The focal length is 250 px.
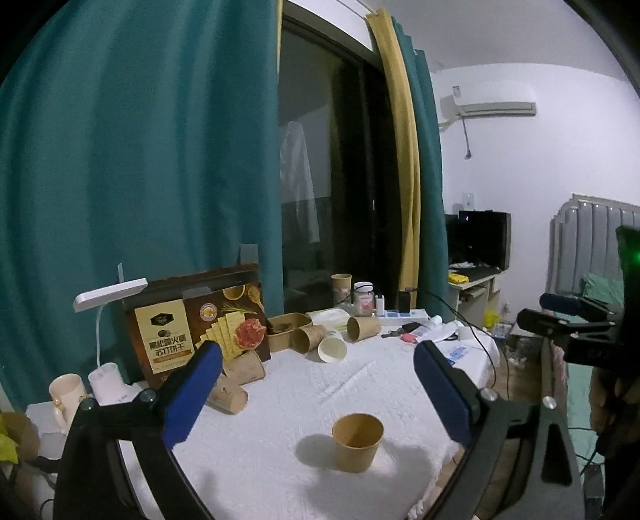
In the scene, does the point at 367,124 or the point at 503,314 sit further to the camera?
the point at 503,314

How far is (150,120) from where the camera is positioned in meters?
0.427

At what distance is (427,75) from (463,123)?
70.6 cm

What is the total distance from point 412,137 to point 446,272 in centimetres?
74.0

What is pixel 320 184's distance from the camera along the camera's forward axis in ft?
5.052

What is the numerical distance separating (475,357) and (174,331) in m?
0.734

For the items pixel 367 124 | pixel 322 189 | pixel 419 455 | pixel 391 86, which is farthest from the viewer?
pixel 322 189

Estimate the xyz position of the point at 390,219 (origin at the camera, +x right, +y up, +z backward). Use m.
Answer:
(0.389, 0.223, -1.312)

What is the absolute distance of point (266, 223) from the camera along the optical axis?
665 millimetres

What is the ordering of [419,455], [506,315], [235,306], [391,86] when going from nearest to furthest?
[419,455] → [235,306] → [391,86] → [506,315]

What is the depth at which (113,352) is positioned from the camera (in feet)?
1.408

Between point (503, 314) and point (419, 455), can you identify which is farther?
point (503, 314)

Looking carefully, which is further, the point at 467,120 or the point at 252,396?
the point at 467,120

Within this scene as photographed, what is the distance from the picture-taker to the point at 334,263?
1563mm

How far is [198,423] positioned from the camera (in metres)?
0.354

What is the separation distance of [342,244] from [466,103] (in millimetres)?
1842

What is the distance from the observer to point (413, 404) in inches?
15.97

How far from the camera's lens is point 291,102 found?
3.952 feet

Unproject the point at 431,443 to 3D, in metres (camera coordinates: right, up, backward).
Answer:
(0.188, -0.301, -0.294)

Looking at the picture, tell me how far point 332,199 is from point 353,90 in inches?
29.07

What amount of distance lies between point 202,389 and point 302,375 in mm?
511

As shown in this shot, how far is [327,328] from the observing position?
73.4cm

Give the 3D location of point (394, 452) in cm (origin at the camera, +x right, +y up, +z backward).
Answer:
(12.1, -30.6, -29.2)
